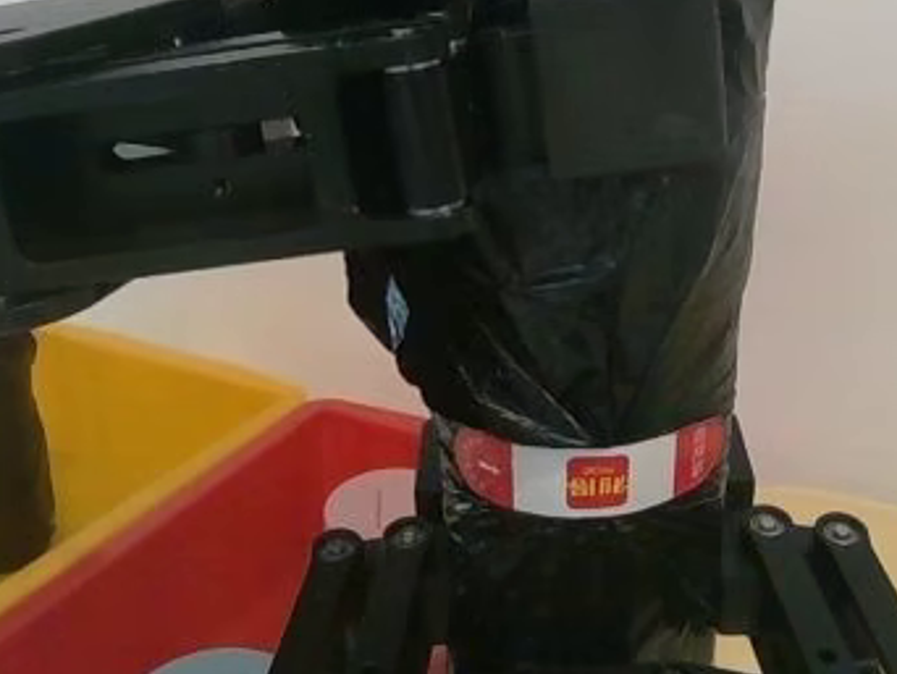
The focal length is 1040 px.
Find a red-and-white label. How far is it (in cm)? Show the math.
Location: (523, 478)
Edge pixels: (463, 476), (717, 465)
Size in the image = √((717 - 463)² + (476 - 465)²) = 254 px
Real size ≈ 3.5 cm
Distance from the camera = focal length · real size / size in the image = 1040 · 3.5 / 254 = 14.3 cm
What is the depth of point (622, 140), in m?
0.116
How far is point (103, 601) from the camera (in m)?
0.349
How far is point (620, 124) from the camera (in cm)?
11.5
